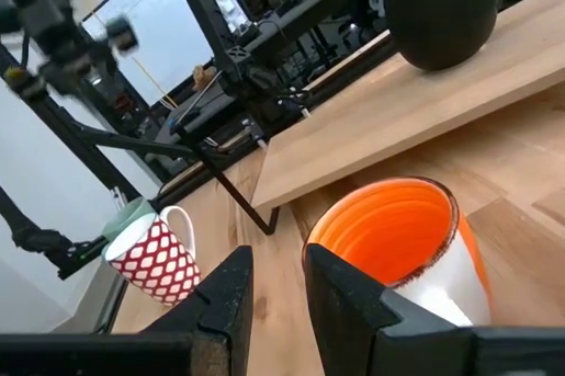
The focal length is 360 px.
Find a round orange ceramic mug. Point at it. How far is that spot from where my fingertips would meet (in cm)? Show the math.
Where the fingertips would meet: at (280, 258), depth ≈ 10.9 cm
Round orange ceramic mug: at (394, 228), depth ≈ 22.7 cm
Forward = object depth − fingertip depth = 22.7 − 10.9 = 11.8 cm
Right of the fingertips ≈ 8.4 cm
Down from the fingertips ≈ 0.1 cm
Distance = √(forward² + right² + down²) = √(11.8² + 8.4² + 0.1²) = 14.5 cm
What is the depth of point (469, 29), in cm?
37.4
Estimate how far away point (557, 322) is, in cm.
20.0
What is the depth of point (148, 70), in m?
3.082
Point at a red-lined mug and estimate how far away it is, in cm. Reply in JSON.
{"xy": [147, 253], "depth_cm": 41.7}
